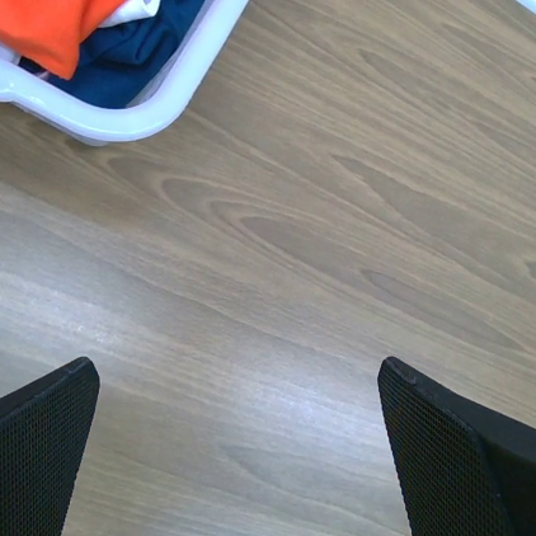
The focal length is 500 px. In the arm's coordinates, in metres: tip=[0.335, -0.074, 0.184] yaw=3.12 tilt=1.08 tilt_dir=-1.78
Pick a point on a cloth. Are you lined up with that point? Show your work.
Cloth: at (45, 29)
Where the gripper would land if lowered vertically: (156, 384)
Gap right in the picture ≈ -0.070 m
Gap up in the picture ≈ 0.168 m
Picture right, in the arm's axes = (cos(yaw), sin(yaw)) = (cos(3.12), sin(3.12)) = (-1.000, 0.022)
Picture up, in the arm's axes = (-sin(yaw), cos(yaw)) = (-0.022, -1.000)
Move = gap right · picture right + gap up · picture up = -0.070 · (-1.000, 0.022) + 0.168 · (-0.022, -1.000) = (0.066, -0.170) m
New position = tip + move = (0.335, -0.074) + (0.066, -0.170) = (0.401, -0.244) m
Length of the move = √(0.066² + (-0.170)²) = 0.182 m
Lined up (within 0.02 m)? 0.182 ≥ 0.02, so no
